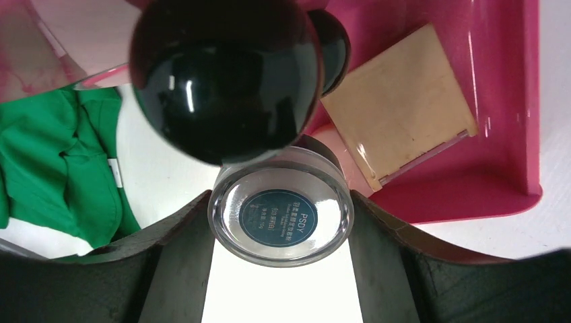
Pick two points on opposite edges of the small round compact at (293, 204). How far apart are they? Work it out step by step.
True span ≈ 6.1 cm
Endpoints: (215, 235), (346, 184)
Apparent span = √((346 - 215)² + (235 - 184)²) = 141 px
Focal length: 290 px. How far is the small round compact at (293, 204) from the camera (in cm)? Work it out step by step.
Distance from the camera = focal length × true span / apparent span = 290 × 6.1 / 141 = 12.5 cm
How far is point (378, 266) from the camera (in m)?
0.09
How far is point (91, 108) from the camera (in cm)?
24.8
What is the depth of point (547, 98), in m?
0.16
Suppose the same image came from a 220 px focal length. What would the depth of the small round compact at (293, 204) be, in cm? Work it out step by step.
Distance from the camera = focal length × true span / apparent span = 220 × 6.1 / 141 = 9.5 cm
